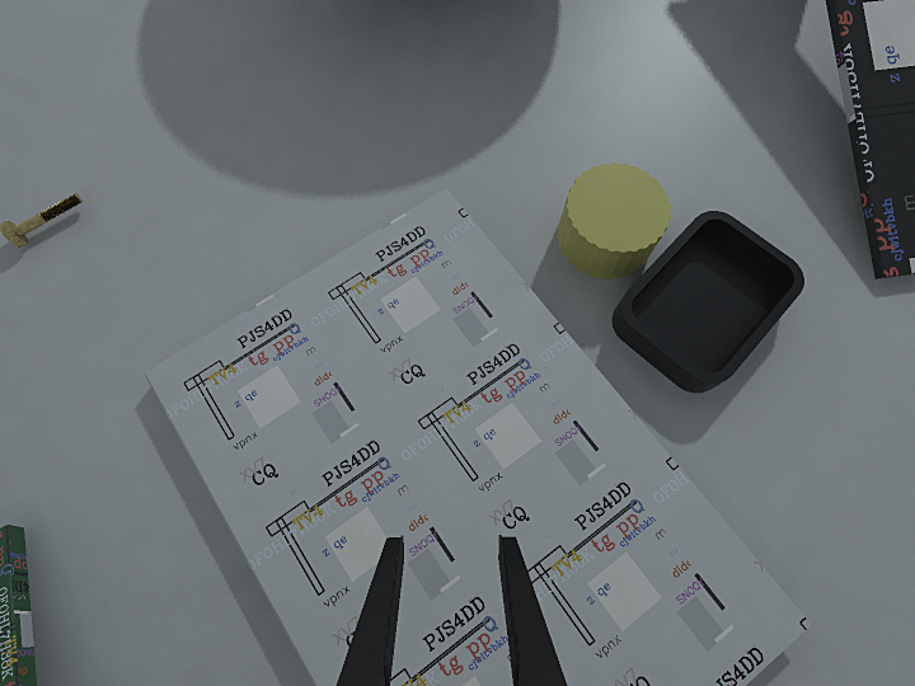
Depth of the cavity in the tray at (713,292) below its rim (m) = 0.012
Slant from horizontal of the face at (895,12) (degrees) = 16
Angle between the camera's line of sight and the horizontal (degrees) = 71
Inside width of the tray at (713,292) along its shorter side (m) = 0.044
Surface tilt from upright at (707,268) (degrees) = 90
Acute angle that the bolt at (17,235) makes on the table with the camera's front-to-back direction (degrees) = 55
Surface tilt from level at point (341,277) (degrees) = 0
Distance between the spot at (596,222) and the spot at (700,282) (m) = 0.055
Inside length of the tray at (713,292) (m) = 0.062
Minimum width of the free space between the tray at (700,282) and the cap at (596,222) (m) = 0.004
